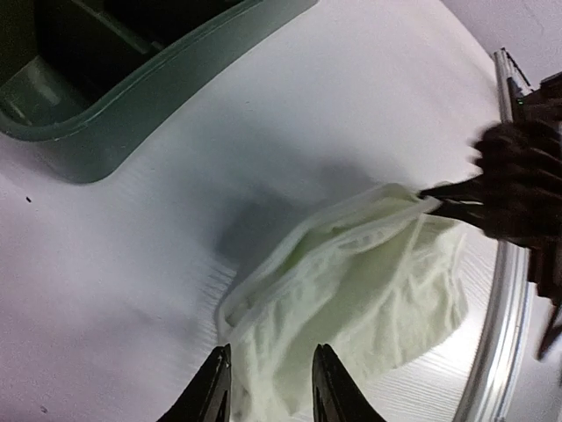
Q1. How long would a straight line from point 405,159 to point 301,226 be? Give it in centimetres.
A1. around 12.9 cm

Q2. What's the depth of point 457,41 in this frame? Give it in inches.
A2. around 15.4 in

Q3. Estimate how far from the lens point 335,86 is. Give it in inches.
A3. around 9.3 in

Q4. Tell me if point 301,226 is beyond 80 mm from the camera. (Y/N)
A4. Y

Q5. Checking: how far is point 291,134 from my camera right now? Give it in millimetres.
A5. around 206 mm

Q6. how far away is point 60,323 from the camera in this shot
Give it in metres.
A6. around 0.124 m

